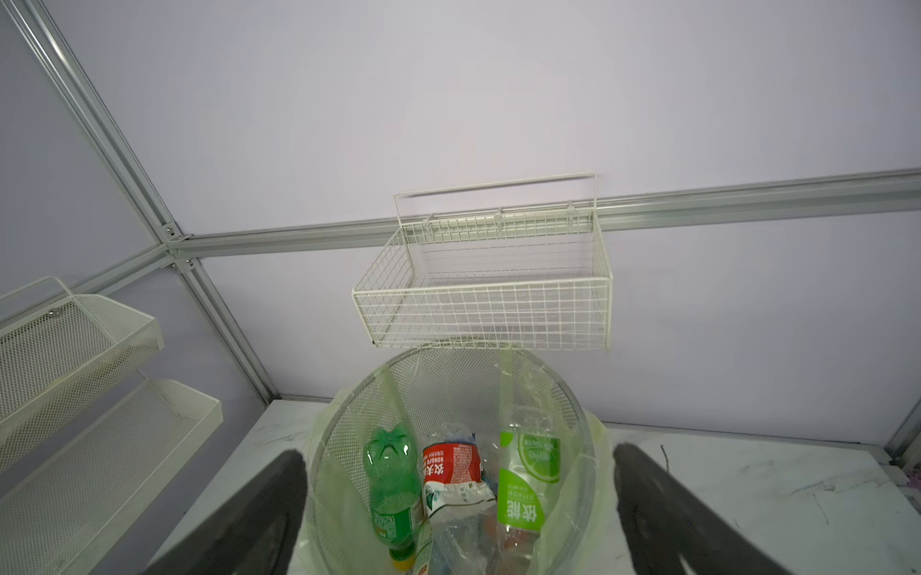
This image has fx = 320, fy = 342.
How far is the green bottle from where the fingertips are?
305 mm
